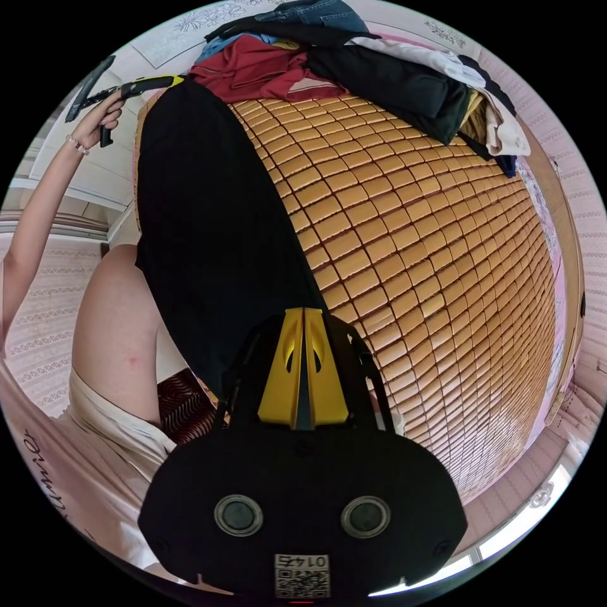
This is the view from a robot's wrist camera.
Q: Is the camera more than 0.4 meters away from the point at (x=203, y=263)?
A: nope
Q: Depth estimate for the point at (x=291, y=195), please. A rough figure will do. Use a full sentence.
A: The range from the camera to the point at (x=291, y=195) is 0.18 meters.
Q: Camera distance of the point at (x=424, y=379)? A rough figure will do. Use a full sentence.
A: The point at (x=424, y=379) lies at roughly 0.21 meters from the camera.
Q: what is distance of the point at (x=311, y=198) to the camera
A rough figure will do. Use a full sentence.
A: From the lens, the point at (x=311, y=198) is about 0.18 meters away.
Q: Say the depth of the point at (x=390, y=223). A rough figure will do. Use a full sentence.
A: The camera sees the point at (x=390, y=223) at a depth of 0.18 meters.
